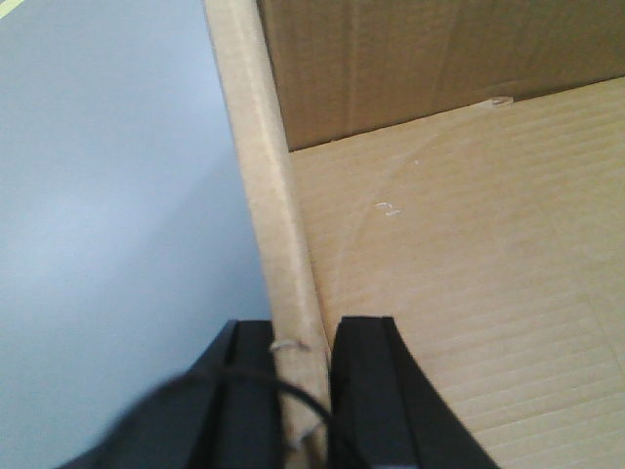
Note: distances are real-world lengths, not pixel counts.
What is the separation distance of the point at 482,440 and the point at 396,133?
0.188 m

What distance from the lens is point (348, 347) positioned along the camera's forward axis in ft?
0.305

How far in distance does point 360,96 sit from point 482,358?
164 mm

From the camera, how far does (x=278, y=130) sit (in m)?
0.107

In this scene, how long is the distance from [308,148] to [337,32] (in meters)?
0.102

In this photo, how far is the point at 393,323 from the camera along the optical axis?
102mm

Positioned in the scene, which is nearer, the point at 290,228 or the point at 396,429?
the point at 396,429

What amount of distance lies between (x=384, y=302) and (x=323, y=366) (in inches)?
8.00

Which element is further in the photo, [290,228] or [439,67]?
[439,67]

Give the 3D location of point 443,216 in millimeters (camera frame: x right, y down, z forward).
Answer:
(90, 2, 301)

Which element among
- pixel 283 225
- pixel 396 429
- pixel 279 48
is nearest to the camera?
pixel 396 429

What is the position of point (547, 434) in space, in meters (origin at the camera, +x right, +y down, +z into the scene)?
(0.130, 0.116, 0.254)

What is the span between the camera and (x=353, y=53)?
250mm

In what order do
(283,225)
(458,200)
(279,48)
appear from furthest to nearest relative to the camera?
1. (458,200)
2. (279,48)
3. (283,225)

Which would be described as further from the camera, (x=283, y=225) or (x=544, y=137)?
(x=544, y=137)

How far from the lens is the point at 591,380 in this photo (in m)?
0.265

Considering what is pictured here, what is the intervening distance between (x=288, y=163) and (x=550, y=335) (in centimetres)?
23.6

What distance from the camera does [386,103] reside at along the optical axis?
0.298 meters

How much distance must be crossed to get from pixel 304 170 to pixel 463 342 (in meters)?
0.142

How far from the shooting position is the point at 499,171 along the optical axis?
0.311 m

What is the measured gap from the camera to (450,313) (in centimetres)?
27.9

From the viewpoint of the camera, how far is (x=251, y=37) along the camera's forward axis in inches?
4.05

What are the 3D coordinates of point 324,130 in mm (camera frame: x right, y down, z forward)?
(16, -53, 309)
